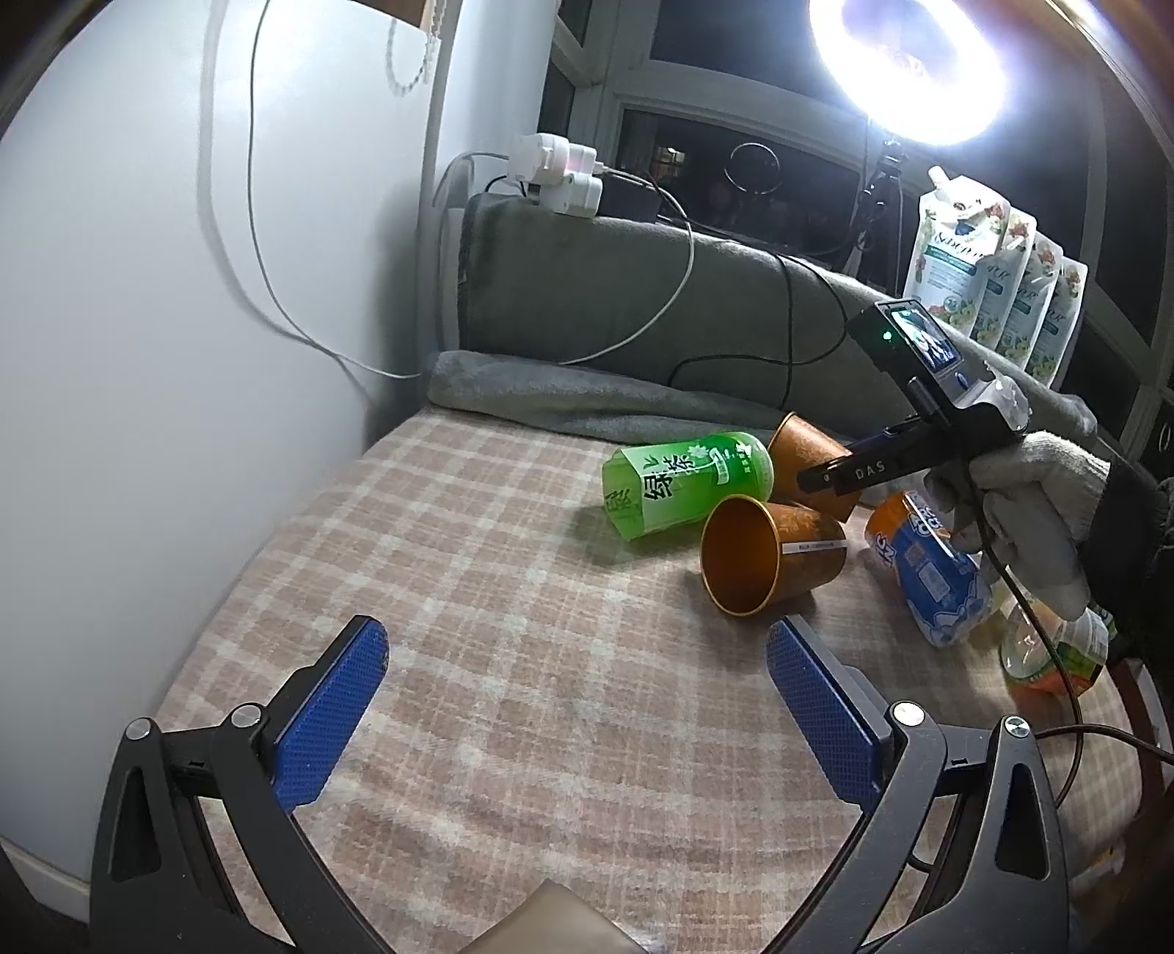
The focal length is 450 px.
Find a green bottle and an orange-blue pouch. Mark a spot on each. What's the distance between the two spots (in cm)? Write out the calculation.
Green bottle: at (682, 481), depth ≈ 28.0 cm
Orange-blue pouch: at (924, 573), depth ≈ 24.9 cm
Gap across the image ≈ 19.4 cm
Depth gap = 28.0 - 24.9 = 3.1 cm
Total distance = sqrt(gap across the image^2 + depth gap^2) = sqrt(19.4^2 + 3.1^2) = 19.6 cm
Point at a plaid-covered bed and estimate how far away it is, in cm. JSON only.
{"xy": [456, 601], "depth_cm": 23.8}
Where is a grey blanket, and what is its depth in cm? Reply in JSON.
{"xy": [557, 396], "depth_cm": 39.2}
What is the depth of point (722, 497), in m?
0.292
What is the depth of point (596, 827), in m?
0.148
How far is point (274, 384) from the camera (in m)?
0.272
